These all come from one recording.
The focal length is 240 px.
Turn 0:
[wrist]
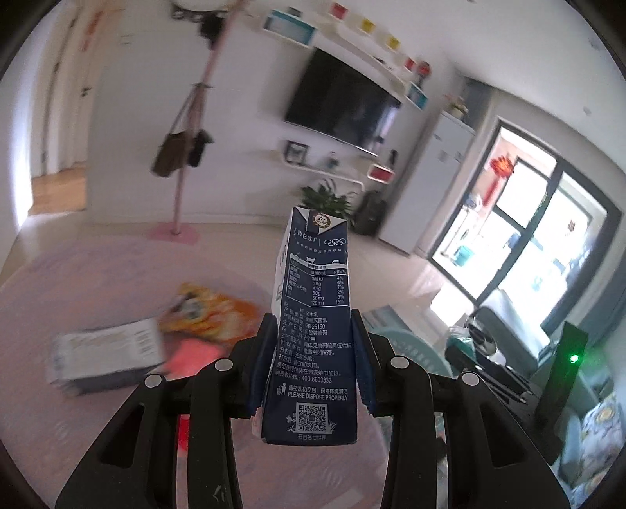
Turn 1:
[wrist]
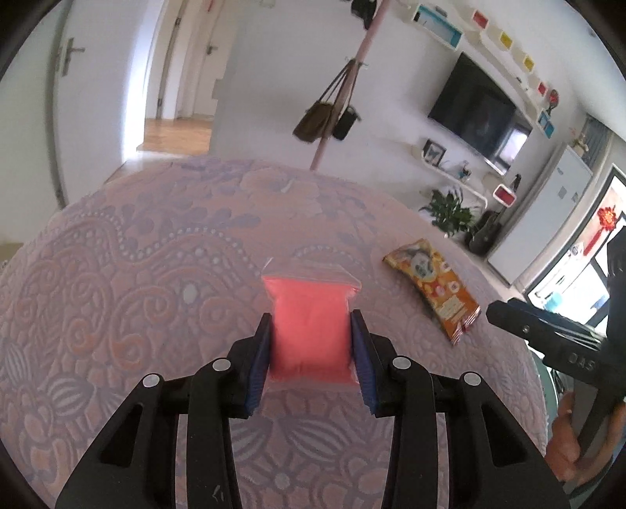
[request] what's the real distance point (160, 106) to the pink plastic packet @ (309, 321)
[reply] roughly 3.21 metres
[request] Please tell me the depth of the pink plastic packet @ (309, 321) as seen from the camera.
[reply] 0.11 metres from the camera.
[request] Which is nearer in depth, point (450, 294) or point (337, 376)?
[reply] Closer: point (337, 376)
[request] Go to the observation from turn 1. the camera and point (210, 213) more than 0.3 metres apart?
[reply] Nope
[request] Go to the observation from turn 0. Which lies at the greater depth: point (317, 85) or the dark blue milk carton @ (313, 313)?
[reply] The farther one is point (317, 85).
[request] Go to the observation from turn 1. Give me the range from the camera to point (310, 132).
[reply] 1.14 metres from the camera.
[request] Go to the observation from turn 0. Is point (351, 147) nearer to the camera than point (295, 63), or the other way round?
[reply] Point (295, 63).
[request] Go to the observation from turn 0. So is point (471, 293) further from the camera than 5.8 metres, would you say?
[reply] Nope
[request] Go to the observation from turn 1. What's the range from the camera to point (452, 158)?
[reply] Roughly 1.57 metres from the viewpoint.
